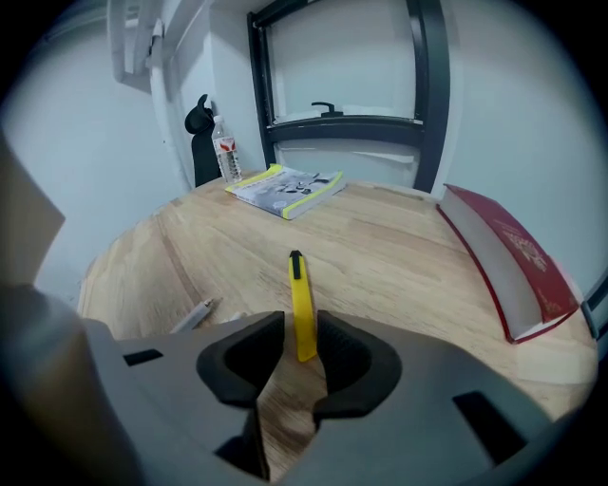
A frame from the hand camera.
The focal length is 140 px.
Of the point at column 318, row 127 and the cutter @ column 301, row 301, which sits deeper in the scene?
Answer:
The point at column 318, row 127 is further away.
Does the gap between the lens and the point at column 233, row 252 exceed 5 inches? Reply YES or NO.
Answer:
YES
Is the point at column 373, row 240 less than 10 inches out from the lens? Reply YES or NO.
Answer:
YES
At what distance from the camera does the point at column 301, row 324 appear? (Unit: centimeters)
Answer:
The camera is 11.2 centimeters from the point at column 301, row 324.
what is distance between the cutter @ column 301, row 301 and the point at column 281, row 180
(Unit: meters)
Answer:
0.320 meters
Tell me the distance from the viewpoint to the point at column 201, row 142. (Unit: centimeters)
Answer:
Depth: 66.6 centimeters.
